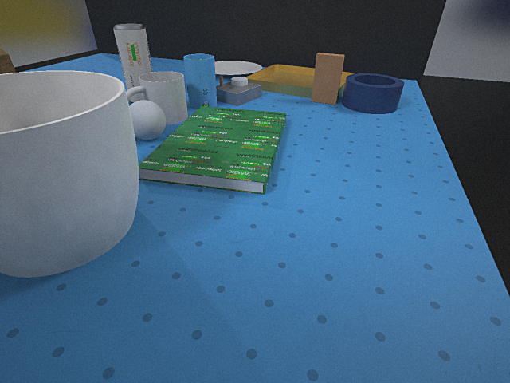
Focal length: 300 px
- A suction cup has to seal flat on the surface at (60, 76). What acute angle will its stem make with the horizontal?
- 0°
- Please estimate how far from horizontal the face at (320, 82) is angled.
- 90°
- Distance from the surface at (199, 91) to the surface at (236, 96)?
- 71 millimeters
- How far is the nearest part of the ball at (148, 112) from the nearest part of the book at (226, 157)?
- 17 millimeters
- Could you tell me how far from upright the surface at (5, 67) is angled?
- 0°
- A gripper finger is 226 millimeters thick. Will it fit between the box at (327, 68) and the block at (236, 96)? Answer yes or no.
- no
